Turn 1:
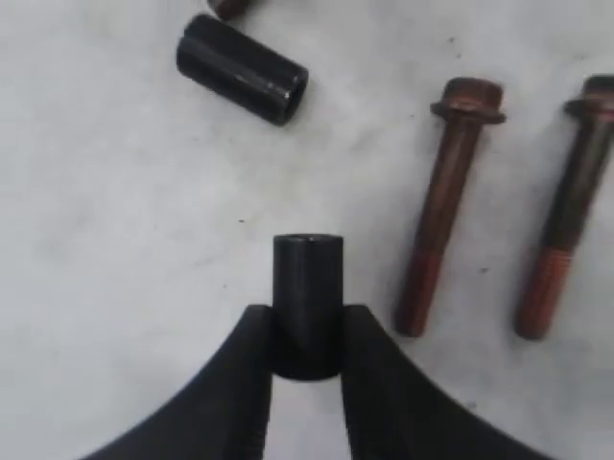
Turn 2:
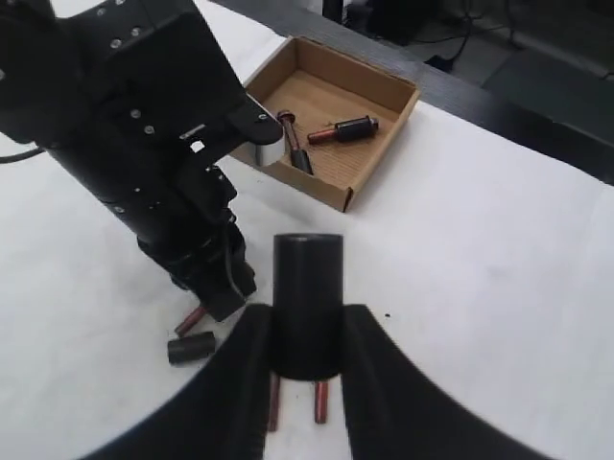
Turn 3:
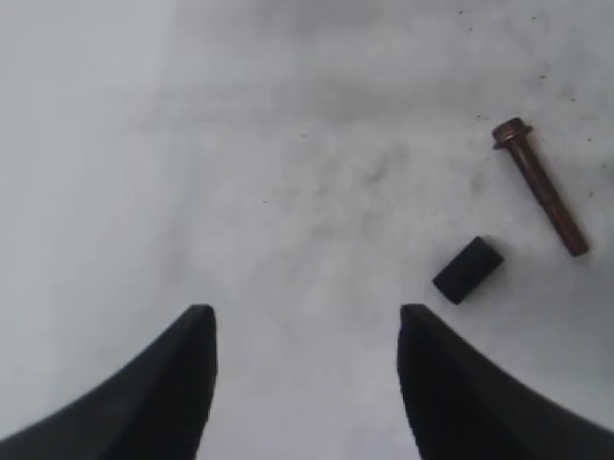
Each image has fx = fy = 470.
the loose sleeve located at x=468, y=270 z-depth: 24 cm
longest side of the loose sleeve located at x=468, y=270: 3 cm
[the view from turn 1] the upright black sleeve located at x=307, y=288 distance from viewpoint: 11 cm
